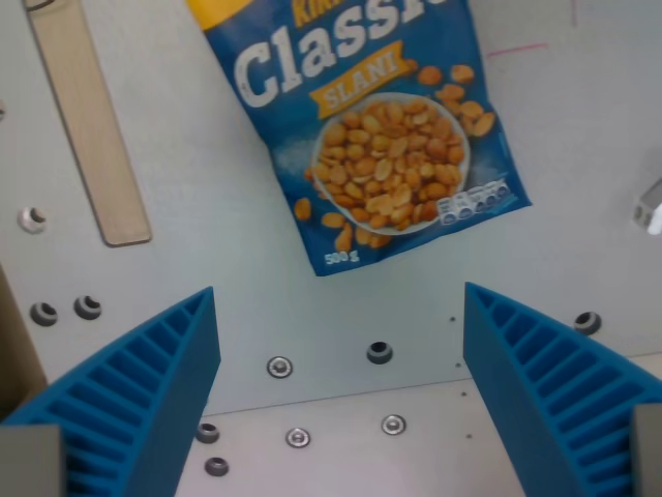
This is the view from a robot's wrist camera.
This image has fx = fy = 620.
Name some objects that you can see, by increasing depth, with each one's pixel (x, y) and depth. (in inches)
blue peanut bag: [383, 135], 13.5 in
wooden strip: [67, 50], 14.1 in

